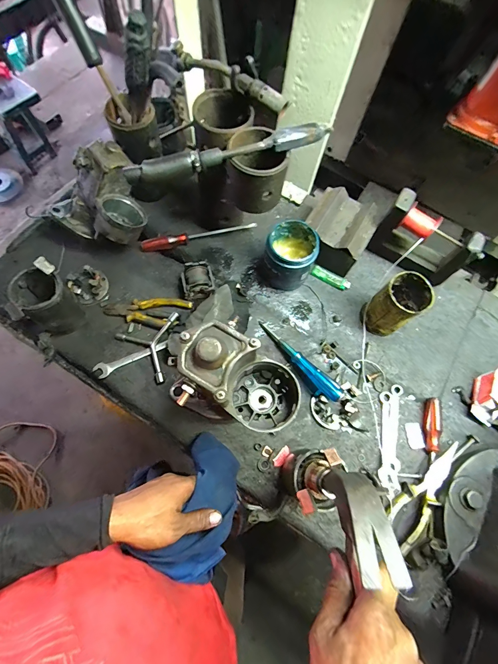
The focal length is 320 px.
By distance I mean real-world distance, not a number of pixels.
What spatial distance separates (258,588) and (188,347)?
4.123 feet

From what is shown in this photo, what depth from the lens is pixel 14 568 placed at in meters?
0.320

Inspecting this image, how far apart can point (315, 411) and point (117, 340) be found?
0.378 m

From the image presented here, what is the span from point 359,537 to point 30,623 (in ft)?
0.876

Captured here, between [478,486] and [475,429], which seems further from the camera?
[475,429]

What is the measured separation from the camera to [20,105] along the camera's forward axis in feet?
5.557

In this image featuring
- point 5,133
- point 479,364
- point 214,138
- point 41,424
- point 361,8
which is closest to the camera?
point 214,138

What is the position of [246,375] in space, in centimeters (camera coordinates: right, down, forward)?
(-0.4, 5.4, 39.0)

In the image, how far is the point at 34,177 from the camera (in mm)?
2089

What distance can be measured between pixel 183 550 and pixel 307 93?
845 millimetres

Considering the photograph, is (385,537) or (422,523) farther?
(422,523)

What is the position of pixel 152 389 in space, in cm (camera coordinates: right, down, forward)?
(-17.0, 10.1, 55.5)

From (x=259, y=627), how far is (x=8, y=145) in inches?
115.92

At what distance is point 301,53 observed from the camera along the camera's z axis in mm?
602

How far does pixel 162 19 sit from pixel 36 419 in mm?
1382

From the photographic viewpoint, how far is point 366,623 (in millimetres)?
232

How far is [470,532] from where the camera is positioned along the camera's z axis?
47.0 centimetres

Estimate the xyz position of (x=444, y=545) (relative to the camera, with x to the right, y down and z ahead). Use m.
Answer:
(0.285, 0.313, 0.461)

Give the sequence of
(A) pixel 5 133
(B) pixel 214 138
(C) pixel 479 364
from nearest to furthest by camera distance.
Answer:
(B) pixel 214 138 < (C) pixel 479 364 < (A) pixel 5 133

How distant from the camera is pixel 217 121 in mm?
506

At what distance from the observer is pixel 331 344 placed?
0.589m

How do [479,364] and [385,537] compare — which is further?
[479,364]

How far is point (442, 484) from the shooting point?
1.646ft
